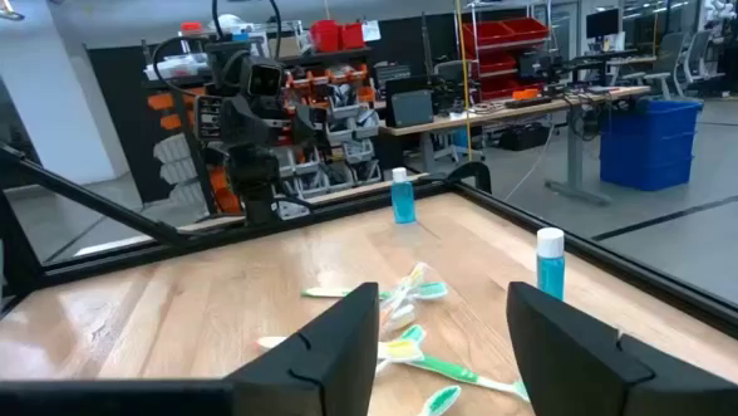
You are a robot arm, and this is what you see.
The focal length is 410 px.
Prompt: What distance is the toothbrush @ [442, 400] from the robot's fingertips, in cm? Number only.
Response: 21.3

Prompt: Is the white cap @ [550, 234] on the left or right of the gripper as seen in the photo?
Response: right

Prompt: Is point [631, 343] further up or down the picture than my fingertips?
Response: down

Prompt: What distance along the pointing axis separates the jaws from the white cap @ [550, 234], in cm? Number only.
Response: 23.8

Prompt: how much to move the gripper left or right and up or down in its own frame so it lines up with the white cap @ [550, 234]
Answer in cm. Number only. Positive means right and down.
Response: [11.8, 7.5]

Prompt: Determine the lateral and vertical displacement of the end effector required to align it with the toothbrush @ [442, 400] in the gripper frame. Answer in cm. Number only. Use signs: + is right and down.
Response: [1.7, 16.4]

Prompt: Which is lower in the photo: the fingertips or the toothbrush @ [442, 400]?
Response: the toothbrush @ [442, 400]

